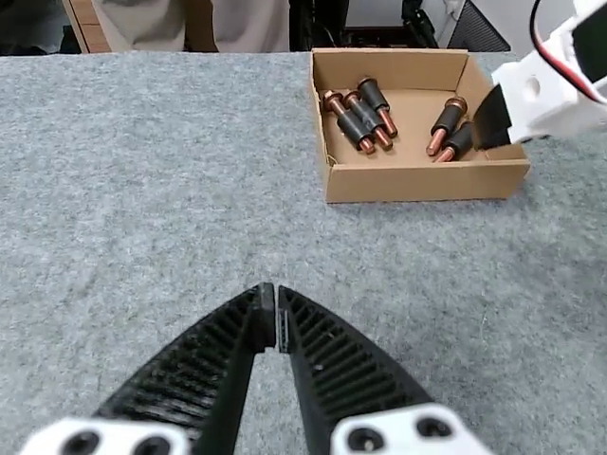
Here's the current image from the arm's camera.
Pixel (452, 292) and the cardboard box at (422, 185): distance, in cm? about 8.3 centimeters
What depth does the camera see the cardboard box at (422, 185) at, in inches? about 12.7 inches
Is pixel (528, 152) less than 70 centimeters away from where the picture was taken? yes
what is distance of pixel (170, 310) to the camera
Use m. about 0.293 meters
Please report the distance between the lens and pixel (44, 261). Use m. about 0.320 meters
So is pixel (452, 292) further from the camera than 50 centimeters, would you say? no
